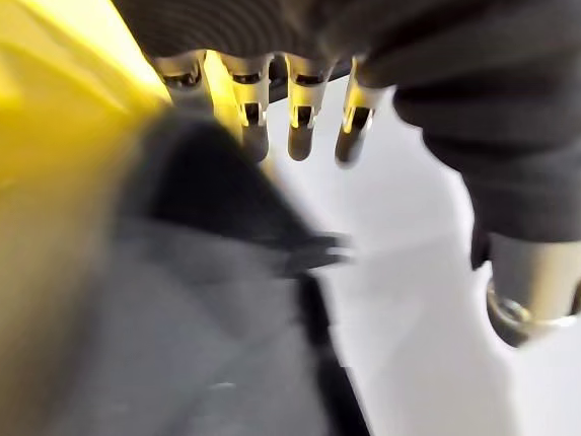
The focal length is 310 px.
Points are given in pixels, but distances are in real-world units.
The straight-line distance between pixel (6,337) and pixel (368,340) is 57.6 cm.
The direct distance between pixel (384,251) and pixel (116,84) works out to 55.8 cm.
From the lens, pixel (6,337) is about 10.0 cm away.
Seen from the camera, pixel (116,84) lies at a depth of 14.0 cm.
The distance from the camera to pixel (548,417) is 53.2 cm.
